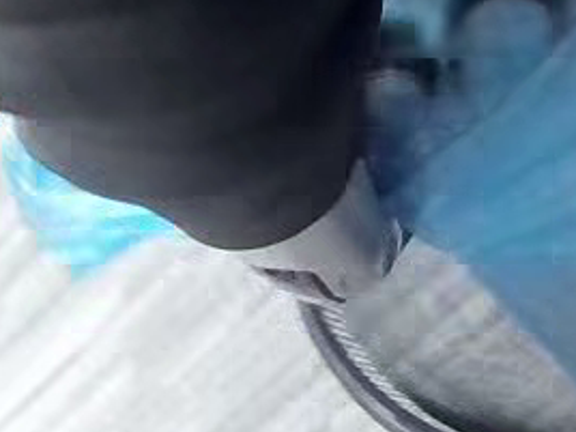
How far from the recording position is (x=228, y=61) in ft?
0.324

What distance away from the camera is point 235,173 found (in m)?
0.106

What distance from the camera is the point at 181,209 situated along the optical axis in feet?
0.372

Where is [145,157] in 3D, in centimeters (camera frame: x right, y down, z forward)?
(-2.3, -1.0, 11.4)

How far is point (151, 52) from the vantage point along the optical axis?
0.316 ft

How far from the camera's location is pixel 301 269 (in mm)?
129

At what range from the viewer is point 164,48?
0.316 ft

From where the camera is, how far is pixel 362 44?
0.092 metres

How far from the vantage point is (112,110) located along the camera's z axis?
0.104 m

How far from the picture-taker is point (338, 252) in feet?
0.425

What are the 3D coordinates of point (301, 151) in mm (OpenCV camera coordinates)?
(2, -10, 102)

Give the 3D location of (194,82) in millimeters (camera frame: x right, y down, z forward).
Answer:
(-14, -20, 101)
